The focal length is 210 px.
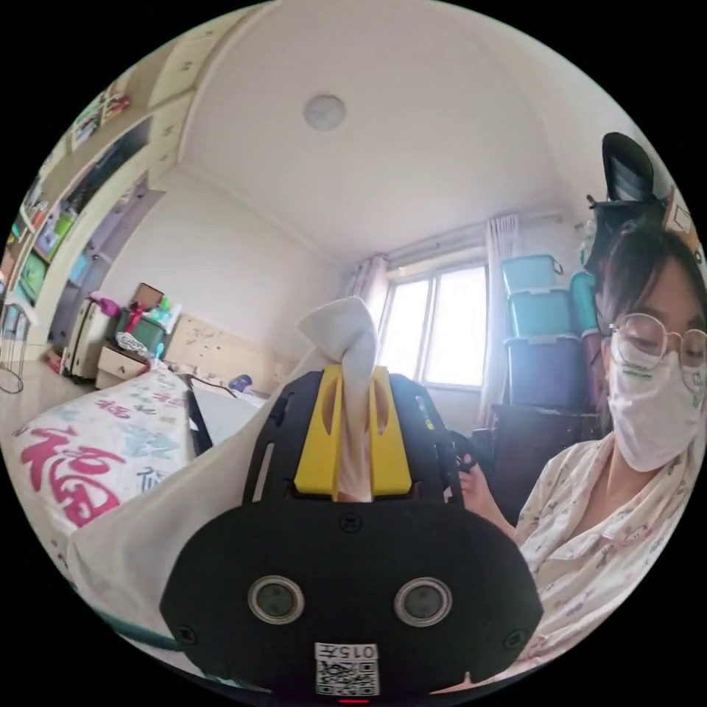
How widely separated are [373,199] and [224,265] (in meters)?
2.331

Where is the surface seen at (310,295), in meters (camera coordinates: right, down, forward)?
(-0.838, -1.165, 3.526)

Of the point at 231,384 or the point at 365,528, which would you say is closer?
the point at 365,528

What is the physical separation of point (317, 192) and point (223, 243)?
1.570 metres

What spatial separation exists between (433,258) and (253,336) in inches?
120.61

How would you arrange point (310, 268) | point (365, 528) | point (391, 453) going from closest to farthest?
1. point (365, 528)
2. point (391, 453)
3. point (310, 268)

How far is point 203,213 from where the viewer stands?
2.079 metres

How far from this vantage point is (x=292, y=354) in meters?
3.372

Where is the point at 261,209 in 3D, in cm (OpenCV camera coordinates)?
(-159.2, -250.2, 265.2)

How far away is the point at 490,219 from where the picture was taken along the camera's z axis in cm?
215.0

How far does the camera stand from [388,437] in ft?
0.254

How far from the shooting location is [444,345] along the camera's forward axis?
258.3cm

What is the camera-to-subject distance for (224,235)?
2386 millimetres

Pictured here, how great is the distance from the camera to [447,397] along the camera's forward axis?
196.2cm

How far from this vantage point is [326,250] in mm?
3509

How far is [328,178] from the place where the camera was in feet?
6.919

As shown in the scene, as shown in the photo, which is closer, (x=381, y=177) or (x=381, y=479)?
(x=381, y=479)

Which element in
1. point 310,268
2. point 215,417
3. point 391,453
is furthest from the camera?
point 310,268

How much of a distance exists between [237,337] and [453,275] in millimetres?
3381

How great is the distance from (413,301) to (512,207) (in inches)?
83.89

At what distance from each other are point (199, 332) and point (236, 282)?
3.016 ft

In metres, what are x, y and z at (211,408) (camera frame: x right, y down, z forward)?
(-0.847, 0.275, 1.010)
